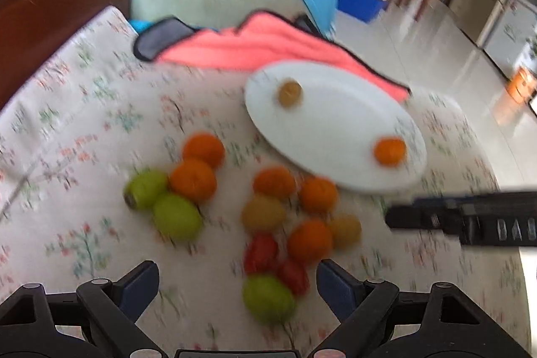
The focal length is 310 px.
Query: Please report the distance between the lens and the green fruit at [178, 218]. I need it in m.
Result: 0.201
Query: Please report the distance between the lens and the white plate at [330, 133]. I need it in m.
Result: 0.306
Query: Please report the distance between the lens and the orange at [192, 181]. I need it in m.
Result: 0.216
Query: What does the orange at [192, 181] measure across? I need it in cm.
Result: 3.2
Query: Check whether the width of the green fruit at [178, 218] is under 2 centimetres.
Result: No.
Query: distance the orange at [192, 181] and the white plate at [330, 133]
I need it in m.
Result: 0.162
